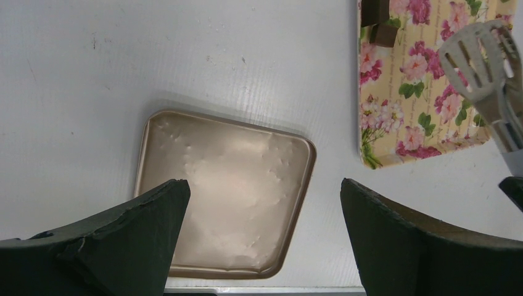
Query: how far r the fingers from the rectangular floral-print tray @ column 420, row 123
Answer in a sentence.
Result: The rectangular floral-print tray @ column 420, row 123 is located 28.5 centimetres from the end effector's fingertips.
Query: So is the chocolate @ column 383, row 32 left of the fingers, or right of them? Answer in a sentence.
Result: The lateral correction needed for the chocolate @ column 383, row 32 is to the right.
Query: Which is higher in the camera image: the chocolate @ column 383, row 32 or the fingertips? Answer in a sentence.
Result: In the camera image, the chocolate @ column 383, row 32 appears higher than the fingertips.
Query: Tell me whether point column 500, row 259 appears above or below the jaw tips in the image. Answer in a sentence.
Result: Point column 500, row 259 appears below the jaw tips in the image.
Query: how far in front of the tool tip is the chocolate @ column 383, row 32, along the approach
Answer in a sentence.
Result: The chocolate @ column 383, row 32 lies ahead of the gripper tips, along the gripper axis, by 18.9 centimetres.
